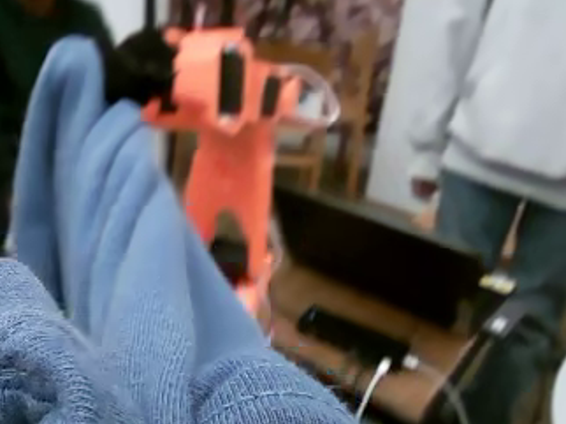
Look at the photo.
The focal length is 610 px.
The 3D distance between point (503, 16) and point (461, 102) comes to 6 inches.
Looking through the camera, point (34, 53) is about 53 inches away.
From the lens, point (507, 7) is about 40 inches away.
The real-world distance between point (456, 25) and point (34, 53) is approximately 35 inches.
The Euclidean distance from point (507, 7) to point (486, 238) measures 15 inches.
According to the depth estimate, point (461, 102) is 43 inches from the camera.
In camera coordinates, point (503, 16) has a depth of 40 inches.
